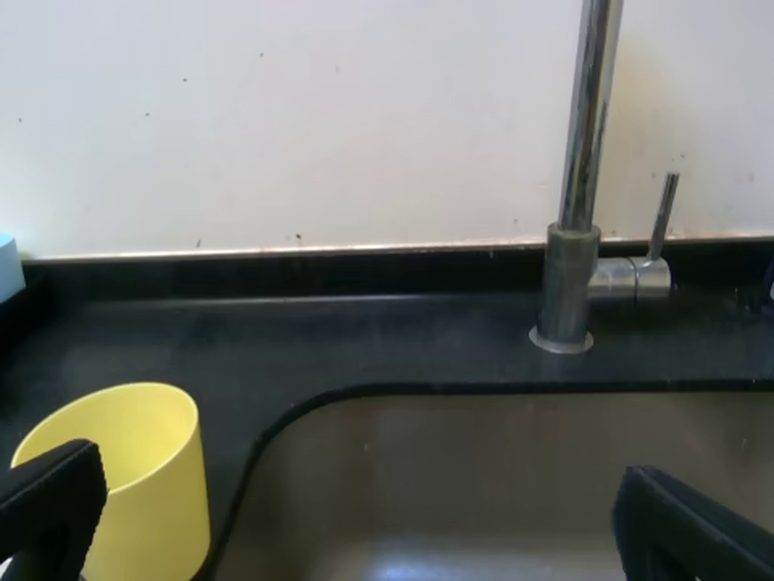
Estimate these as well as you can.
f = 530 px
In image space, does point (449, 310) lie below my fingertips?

no

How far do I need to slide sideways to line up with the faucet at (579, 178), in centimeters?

right 14.8

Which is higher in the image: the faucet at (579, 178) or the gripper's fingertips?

the faucet at (579, 178)

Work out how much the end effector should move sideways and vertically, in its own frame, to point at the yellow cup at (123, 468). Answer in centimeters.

left 12.5, then down 13.2

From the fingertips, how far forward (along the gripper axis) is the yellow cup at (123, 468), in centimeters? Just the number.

12.6

